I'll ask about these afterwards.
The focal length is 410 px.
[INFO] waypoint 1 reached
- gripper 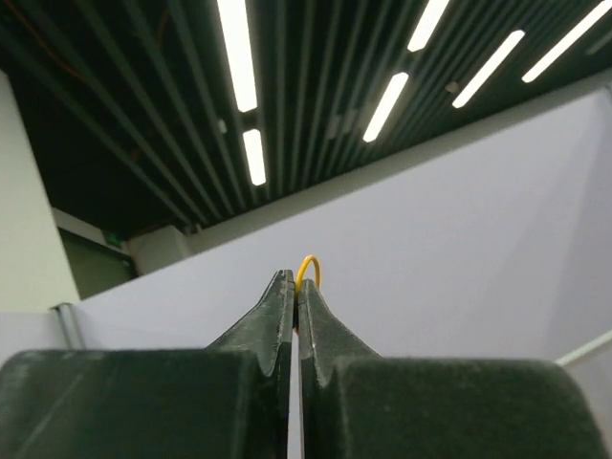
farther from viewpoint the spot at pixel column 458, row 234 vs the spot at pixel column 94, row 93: spot at pixel column 94, row 93
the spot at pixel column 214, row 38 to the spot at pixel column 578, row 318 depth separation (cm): 117.8
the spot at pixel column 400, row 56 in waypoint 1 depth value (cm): 277.0
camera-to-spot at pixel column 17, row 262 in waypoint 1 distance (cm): 112.1
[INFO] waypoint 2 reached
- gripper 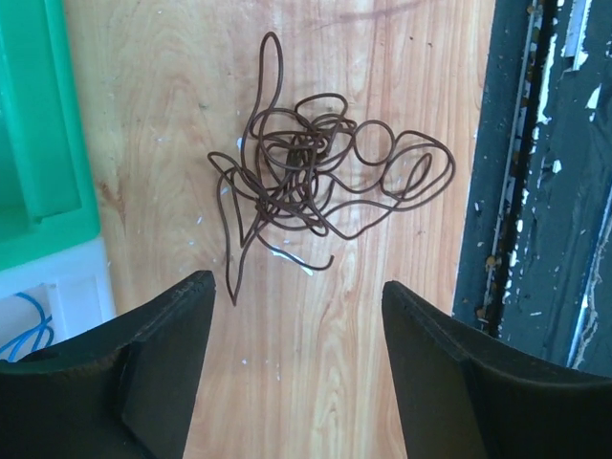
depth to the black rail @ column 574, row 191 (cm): 26.9
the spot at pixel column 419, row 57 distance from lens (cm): 22.2
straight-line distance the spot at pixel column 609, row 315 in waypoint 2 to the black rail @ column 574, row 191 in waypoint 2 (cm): 10.8
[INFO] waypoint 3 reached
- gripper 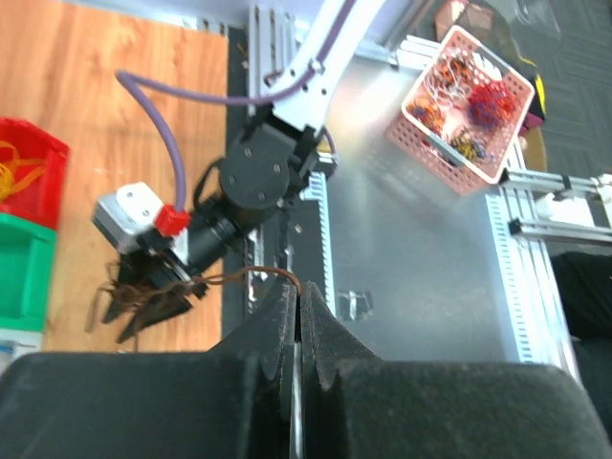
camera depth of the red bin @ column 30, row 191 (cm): 52.6
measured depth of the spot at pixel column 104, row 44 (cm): 64.4
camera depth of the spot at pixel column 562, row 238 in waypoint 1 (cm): 82.8
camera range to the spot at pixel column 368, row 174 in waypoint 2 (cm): 23.6
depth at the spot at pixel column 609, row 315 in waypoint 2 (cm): 30.5
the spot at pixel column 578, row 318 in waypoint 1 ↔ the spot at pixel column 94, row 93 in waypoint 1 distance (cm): 210.2
